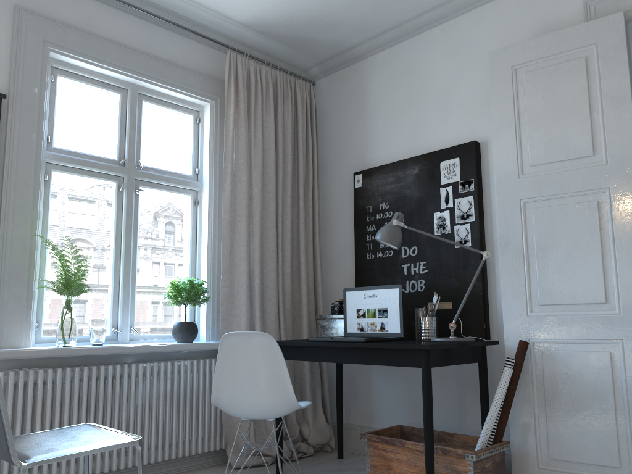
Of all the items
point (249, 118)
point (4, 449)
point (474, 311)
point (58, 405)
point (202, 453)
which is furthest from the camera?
point (249, 118)

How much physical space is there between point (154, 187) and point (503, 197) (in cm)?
210

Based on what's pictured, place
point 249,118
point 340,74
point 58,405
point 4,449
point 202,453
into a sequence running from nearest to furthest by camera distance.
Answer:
point 4,449 → point 58,405 → point 202,453 → point 249,118 → point 340,74

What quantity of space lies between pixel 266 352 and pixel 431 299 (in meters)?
1.21

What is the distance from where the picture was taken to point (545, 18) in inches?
119

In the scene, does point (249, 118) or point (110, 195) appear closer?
point (110, 195)

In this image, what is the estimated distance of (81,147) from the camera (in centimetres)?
318

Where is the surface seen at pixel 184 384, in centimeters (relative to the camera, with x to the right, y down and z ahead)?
(-77, 81, 323)

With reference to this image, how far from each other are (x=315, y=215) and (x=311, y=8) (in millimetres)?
1369

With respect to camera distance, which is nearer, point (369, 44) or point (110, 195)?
point (110, 195)

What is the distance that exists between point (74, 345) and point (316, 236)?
1.76 metres

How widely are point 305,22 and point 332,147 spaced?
2.99ft

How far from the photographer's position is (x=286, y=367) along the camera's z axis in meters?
2.57

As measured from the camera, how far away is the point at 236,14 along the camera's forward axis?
3.50 m

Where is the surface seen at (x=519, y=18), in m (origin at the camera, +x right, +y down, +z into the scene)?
(1.16, -1.31, 3.12)

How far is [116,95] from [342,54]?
5.33 feet

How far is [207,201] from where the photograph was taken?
3620 millimetres

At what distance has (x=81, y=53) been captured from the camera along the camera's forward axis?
310cm

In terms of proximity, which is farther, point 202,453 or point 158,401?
point 202,453

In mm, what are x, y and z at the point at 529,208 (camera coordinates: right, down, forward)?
(1103, -197, 2831)

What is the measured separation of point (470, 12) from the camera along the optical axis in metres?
3.36

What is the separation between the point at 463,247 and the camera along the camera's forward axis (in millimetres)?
2974

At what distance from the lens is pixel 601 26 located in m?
2.71
